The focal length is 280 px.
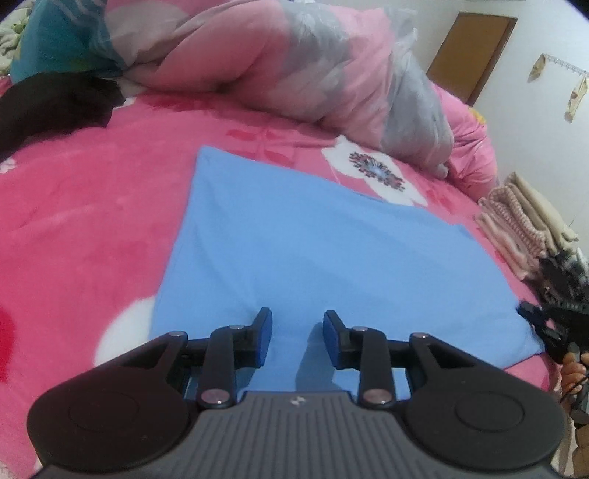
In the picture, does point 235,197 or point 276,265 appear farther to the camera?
point 235,197

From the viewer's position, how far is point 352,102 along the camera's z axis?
47.7 cm

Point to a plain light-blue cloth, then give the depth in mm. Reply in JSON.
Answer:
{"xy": [295, 236], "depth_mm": 231}

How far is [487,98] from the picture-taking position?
150.8 cm

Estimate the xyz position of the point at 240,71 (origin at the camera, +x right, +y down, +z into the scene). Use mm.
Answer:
(-92, -300, 381)

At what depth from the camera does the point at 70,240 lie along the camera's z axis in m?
0.132

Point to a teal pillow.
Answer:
(55, 37)

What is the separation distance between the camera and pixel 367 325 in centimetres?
18.8

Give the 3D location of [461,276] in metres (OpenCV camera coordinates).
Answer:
(0.214, 0.032, 0.309)

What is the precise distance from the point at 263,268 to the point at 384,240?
0.159 meters

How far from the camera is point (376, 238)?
0.288 m

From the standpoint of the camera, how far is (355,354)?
0.320ft

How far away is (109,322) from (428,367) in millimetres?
145

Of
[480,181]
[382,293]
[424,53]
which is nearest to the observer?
[382,293]

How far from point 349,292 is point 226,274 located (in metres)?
0.093

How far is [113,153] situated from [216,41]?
240mm

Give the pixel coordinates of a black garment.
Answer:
(55, 103)

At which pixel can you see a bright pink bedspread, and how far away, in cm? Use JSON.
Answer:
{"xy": [92, 206], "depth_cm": 15.9}

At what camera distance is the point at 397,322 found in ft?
0.665

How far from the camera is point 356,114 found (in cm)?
52.0

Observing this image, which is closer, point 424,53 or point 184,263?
point 184,263
